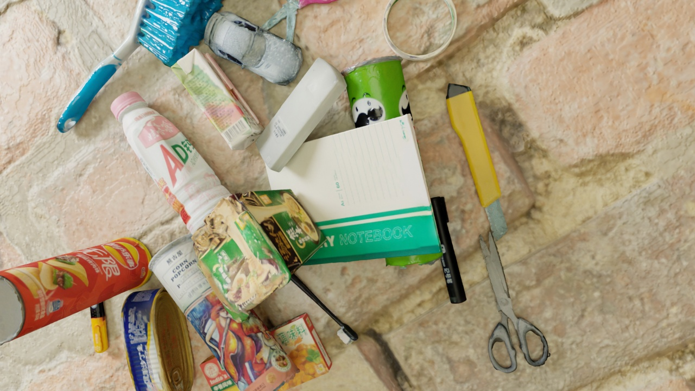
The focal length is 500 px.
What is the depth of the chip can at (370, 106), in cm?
57.6
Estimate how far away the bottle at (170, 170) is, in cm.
61.7
